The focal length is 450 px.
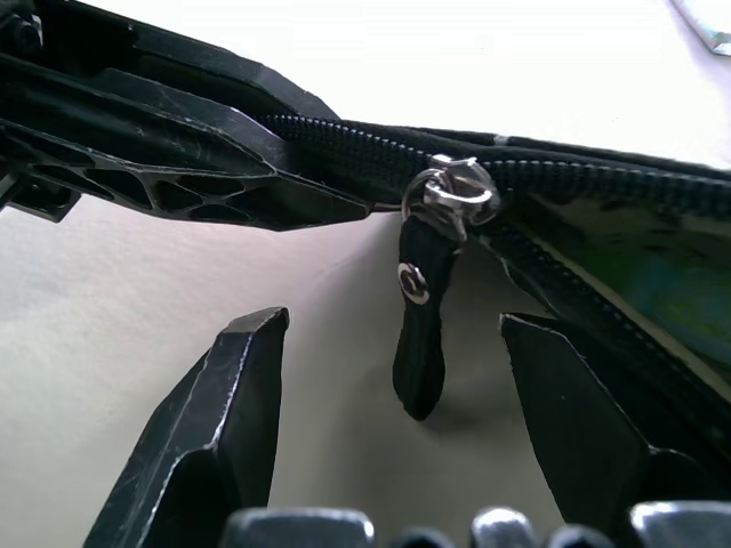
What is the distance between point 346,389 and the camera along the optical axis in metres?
0.116

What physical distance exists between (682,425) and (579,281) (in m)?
0.025

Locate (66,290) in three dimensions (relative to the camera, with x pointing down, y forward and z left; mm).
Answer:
(6, 147, 97)

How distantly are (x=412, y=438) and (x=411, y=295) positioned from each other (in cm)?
4.0

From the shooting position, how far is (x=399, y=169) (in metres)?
0.079

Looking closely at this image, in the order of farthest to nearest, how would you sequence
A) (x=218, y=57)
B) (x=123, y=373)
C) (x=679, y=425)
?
(x=123, y=373), (x=218, y=57), (x=679, y=425)

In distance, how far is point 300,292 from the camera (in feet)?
0.461

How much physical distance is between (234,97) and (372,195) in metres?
0.032

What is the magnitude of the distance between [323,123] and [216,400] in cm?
5.0

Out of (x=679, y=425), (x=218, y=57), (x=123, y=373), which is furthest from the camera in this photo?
(x=123, y=373)

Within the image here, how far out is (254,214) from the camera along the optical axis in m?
0.094

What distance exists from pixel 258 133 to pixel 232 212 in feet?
0.062

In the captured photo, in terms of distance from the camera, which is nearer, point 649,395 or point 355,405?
point 649,395

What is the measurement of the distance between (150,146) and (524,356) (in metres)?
0.084

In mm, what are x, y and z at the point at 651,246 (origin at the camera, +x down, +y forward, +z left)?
(-5, 74, -48)

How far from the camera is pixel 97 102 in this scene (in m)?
0.082

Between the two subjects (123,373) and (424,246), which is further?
(123,373)

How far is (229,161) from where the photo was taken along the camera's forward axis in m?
0.082

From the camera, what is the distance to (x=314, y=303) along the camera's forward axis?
0.137 metres

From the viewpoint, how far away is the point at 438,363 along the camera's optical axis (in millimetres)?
104

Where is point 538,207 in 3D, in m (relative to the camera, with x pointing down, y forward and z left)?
(-0.011, 0.075, -0.030)

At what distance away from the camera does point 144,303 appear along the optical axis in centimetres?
14.2

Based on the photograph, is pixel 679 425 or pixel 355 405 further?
pixel 355 405
